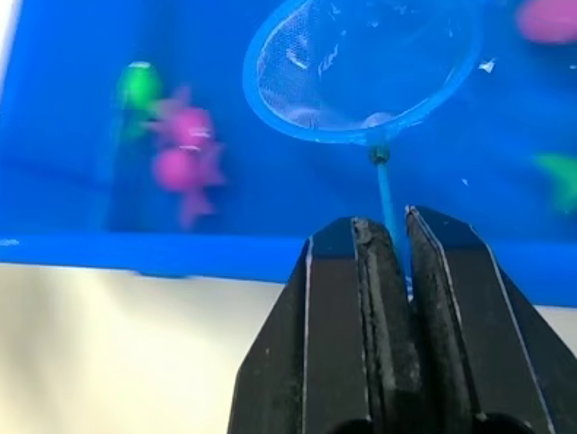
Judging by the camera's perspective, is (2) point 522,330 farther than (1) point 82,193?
No

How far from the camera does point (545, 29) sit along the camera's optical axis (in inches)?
6.18

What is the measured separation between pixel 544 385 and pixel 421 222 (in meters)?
0.031

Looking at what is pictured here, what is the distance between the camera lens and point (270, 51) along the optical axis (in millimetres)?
180

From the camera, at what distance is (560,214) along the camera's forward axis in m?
0.150

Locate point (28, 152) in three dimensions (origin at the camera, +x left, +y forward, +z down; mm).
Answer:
(102, 234, -26)

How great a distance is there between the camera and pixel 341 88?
0.607ft

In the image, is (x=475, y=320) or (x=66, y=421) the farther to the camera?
(x=66, y=421)

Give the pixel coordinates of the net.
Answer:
[367,56]

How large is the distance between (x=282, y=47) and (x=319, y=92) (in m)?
0.019

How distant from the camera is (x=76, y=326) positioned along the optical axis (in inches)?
11.78

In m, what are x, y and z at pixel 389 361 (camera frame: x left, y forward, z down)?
(-0.011, 0.063, 0.016)

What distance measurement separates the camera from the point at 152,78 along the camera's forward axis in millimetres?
262

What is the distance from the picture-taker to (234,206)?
22.3 cm

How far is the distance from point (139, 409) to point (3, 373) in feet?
0.398

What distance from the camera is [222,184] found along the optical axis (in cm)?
22.9

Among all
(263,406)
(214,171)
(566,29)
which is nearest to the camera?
(263,406)
